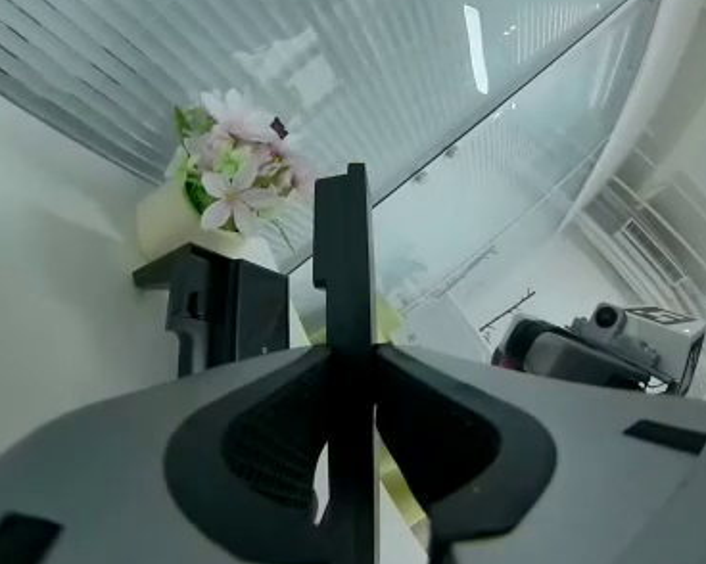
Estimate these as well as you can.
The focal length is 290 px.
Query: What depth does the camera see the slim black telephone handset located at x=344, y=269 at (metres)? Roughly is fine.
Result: 0.11 m
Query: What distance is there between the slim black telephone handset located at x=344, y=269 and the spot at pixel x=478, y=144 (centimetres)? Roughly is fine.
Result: 70 cm
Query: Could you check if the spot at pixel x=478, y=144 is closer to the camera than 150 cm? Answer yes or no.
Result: yes
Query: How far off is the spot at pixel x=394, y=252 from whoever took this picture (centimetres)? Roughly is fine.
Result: 92 cm
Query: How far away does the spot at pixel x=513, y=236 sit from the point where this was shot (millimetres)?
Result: 1824 mm
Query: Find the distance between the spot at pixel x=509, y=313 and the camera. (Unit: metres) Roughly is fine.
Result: 3.31 m
